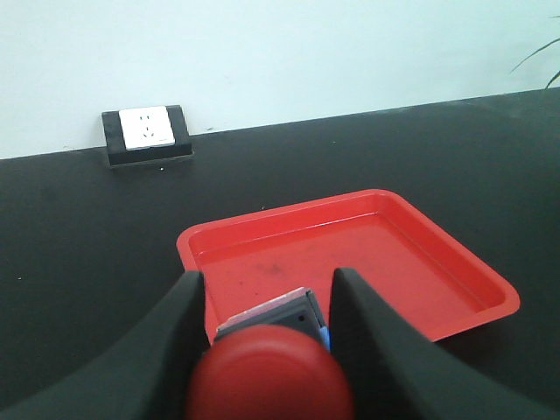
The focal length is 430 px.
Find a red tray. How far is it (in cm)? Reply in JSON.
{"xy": [254, 257], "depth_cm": 55.9}
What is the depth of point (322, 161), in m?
0.808
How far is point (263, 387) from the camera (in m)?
0.085
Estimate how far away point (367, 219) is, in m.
0.642
